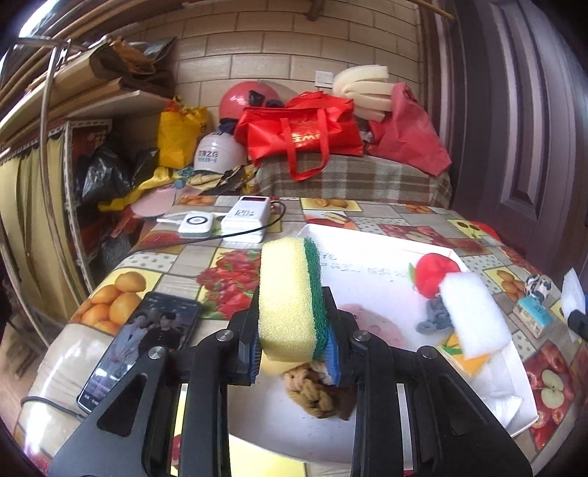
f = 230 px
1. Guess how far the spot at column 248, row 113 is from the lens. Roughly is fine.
64 centimetres
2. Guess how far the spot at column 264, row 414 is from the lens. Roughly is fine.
12 centimetres
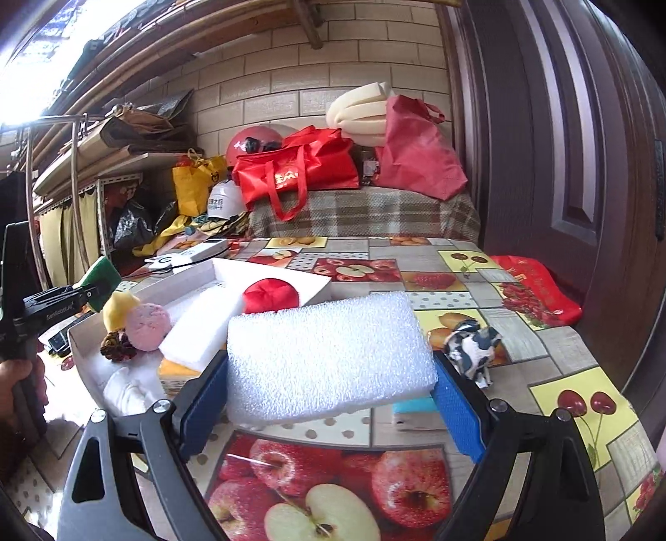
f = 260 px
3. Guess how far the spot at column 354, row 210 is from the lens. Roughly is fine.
75 centimetres
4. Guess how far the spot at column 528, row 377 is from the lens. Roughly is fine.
19 centimetres
